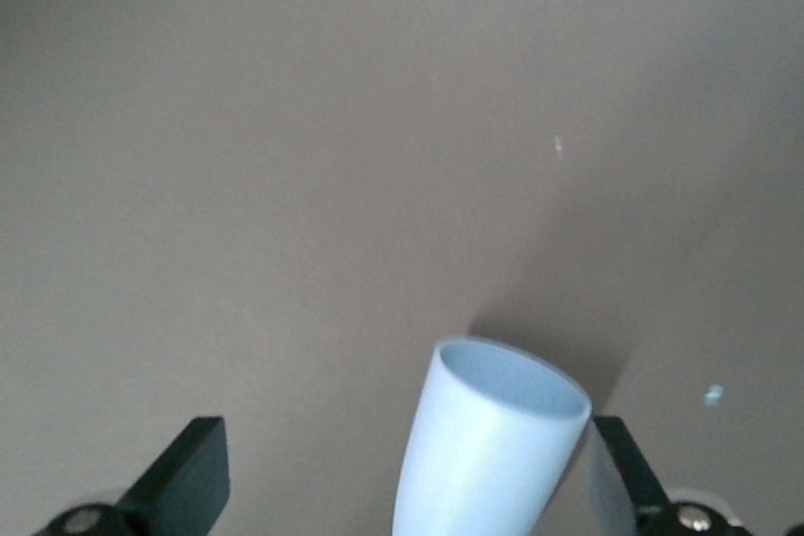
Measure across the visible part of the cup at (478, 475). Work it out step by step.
Real size ≈ 6.6 cm
Edges: (407, 448), (548, 502)
Apparent size = √((548 − 407)² + (502 − 448)²) = 151 px
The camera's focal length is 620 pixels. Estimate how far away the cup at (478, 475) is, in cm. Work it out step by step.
Depth = focal length × real size ÷ apparent size = 620 × 6.6 ÷ 151 = 27.1 cm
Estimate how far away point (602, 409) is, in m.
0.325
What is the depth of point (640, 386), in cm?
32.4
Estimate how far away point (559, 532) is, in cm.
32.7
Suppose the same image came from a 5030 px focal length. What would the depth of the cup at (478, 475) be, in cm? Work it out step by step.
Depth = focal length × real size ÷ apparent size = 5030 × 6.6 ÷ 151 = 219.9 cm
